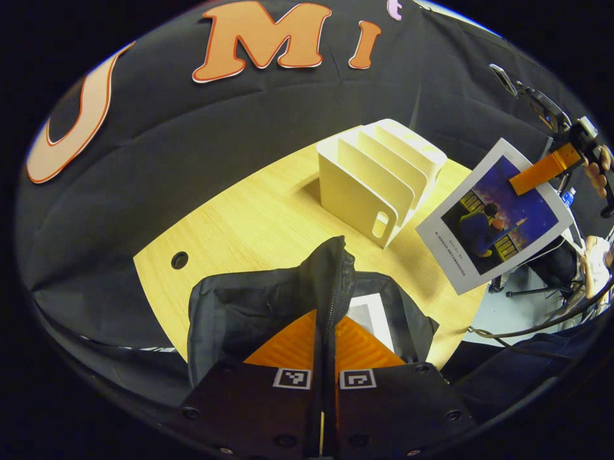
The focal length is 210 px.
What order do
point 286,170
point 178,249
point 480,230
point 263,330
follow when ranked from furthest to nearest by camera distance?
point 286,170
point 178,249
point 263,330
point 480,230

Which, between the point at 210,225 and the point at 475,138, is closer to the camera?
the point at 210,225

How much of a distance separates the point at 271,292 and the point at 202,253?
269 mm

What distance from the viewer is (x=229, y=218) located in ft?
1.90

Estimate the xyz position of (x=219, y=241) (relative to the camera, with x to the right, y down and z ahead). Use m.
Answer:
(-0.241, 0.036, 0.526)

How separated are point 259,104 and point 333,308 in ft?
1.96

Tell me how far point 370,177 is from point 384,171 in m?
0.05

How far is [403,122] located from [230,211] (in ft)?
3.32

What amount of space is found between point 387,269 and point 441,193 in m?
0.42

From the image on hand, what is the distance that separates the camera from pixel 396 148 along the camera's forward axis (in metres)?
0.52

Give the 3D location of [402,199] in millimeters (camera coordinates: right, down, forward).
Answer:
(229, -85, 450)

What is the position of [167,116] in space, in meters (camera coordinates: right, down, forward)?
(-0.324, -0.296, 0.315)

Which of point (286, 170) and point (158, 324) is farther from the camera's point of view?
point (286, 170)

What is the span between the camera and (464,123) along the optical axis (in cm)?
76.6

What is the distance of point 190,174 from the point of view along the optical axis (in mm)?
496

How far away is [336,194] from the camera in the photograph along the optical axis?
49.1cm

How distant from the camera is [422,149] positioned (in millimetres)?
508

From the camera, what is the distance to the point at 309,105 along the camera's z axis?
22.88 inches

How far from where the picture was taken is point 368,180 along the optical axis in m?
0.49

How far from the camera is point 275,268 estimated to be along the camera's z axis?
0.47 metres

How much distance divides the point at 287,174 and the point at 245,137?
21.7 centimetres

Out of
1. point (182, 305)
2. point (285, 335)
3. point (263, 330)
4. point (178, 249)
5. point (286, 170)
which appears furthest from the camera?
point (286, 170)

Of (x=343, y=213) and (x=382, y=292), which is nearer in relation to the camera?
(x=382, y=292)
